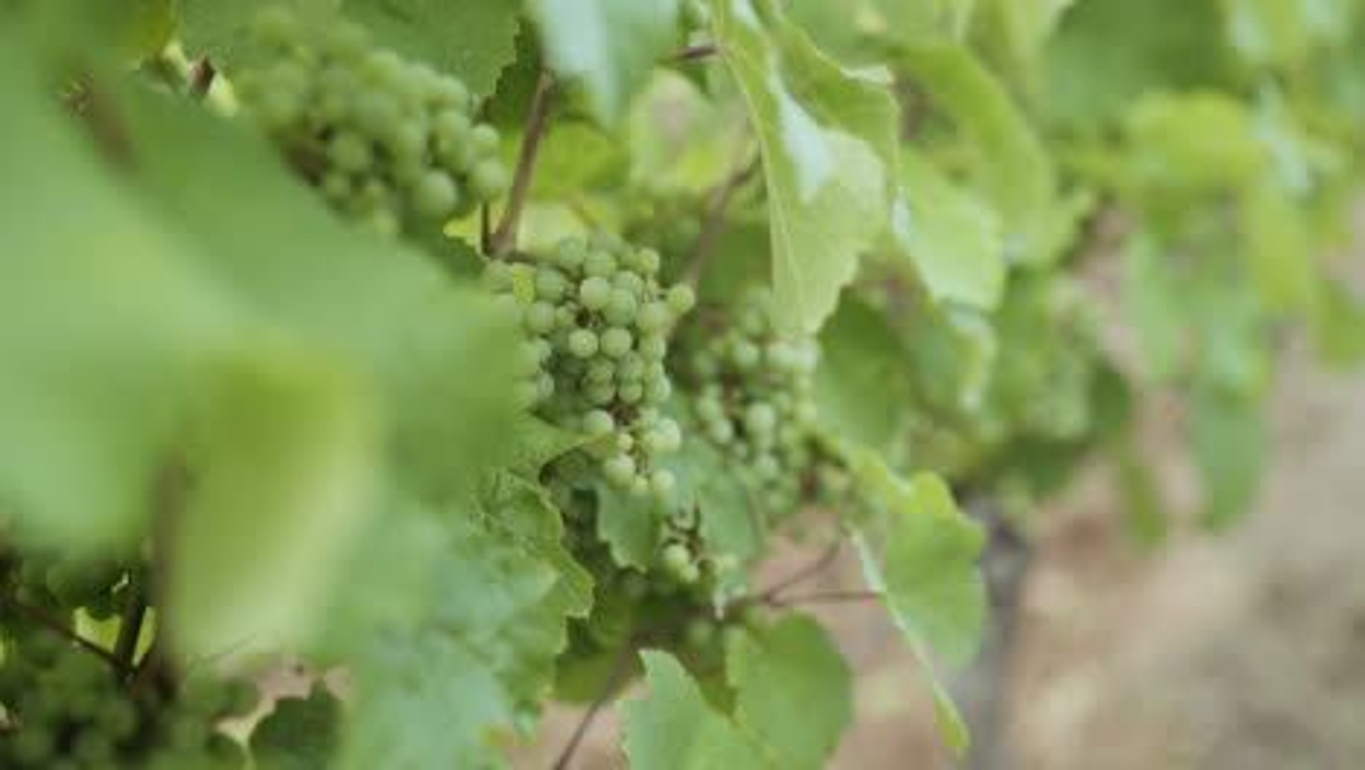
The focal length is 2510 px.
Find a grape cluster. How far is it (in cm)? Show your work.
Position in the image: (368, 123)
Edge pixels: (255, 39), (488, 199)
Span in the image = √((488 - 255)² + (199 - 39)²) = 283 px
Physical span ≈ 8.0 cm
Depth = focal length · physical span / span in the image = 2510 · 8.0 / 283 = 71.0 cm
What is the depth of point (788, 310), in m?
0.847
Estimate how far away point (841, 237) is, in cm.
83.0
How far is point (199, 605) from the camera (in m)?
0.550
